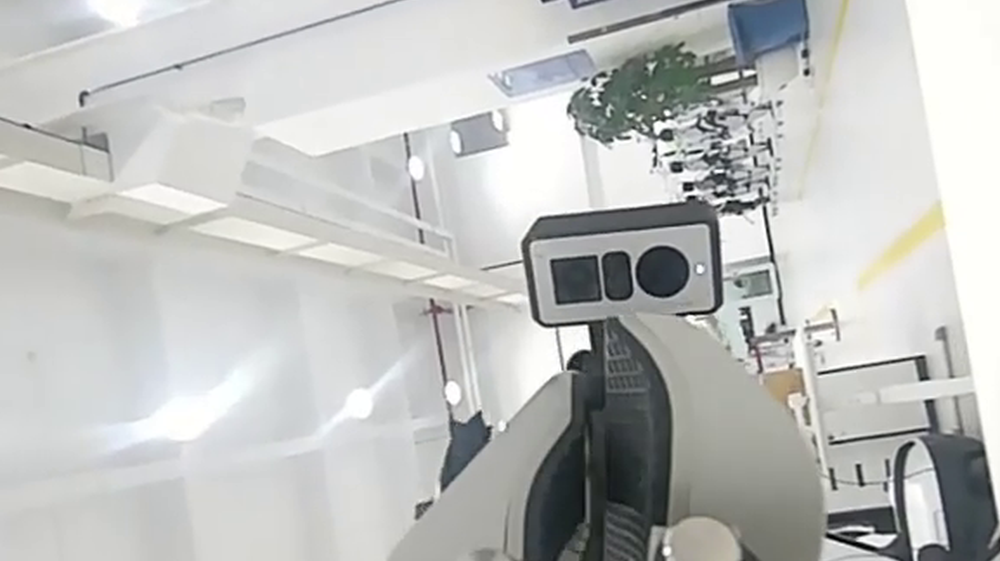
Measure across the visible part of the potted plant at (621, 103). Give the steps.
Real span: about 109.9 cm
Endpoints: (576, 125), (704, 65)
Span in pixels = sqrt((704 - 576)^2 + (125 - 65)^2) = 141 px
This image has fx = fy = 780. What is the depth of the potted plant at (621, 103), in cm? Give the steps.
Depth = focal length * real span / span in pixels = 780 * 109.9 / 141 = 608.0 cm
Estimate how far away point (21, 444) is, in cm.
437.4
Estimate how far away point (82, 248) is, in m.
4.978
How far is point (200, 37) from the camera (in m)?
5.504
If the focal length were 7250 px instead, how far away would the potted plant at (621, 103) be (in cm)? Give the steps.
Depth = focal length * real span / span in pixels = 7250 * 109.9 / 141 = 5650.9 cm
